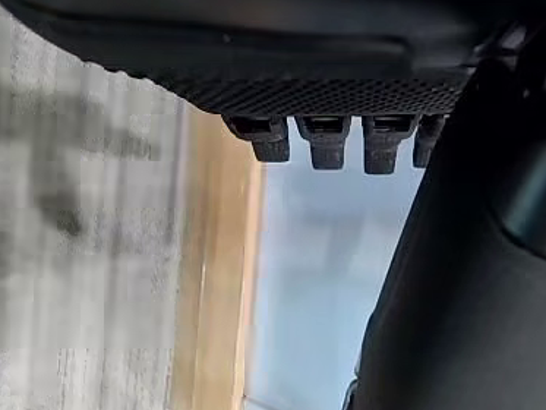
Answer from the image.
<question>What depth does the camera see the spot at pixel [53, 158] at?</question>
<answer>roughly 62.1 cm</answer>
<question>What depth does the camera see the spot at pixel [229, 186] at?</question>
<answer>roughly 61.6 cm</answer>
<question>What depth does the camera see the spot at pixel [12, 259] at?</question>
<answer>roughly 61.2 cm</answer>
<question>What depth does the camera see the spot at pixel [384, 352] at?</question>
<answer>roughly 7.0 cm</answer>
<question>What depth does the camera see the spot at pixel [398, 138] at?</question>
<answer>roughly 12.9 cm</answer>
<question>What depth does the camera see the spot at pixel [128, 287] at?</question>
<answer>roughly 68.7 cm</answer>
